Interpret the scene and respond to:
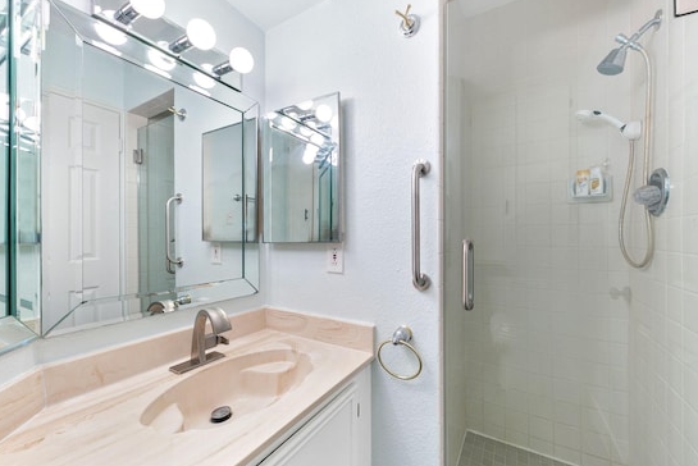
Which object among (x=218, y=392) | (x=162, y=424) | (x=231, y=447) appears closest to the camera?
(x=231, y=447)

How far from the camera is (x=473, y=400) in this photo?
1.22m

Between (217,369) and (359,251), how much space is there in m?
0.65

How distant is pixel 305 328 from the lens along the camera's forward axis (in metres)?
1.25

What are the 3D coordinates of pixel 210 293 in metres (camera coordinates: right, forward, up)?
(-0.54, 1.16, -0.24)

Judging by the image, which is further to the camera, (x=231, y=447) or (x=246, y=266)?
(x=246, y=266)

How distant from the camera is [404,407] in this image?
1.03m

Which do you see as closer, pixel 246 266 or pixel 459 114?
pixel 459 114

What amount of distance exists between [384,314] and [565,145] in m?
0.98

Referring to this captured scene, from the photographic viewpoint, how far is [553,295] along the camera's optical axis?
3.85 feet

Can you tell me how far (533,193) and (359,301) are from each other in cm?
84

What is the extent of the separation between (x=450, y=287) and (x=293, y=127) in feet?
3.07

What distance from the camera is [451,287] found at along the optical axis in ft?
3.45

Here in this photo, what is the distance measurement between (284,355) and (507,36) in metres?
1.55

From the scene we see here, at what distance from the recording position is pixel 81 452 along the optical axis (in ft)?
1.96

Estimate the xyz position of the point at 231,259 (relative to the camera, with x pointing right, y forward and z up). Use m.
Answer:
(-0.50, 1.25, -0.11)

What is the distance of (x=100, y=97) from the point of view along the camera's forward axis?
893mm

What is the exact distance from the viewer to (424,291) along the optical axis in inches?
39.4

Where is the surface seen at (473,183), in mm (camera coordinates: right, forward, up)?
(508, 1138, 199)

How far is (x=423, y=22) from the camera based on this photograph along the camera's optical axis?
1009 millimetres

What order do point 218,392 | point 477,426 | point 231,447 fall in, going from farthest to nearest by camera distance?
point 477,426 > point 218,392 > point 231,447

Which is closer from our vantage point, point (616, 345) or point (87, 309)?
point (87, 309)

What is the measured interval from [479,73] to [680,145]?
2.23 ft
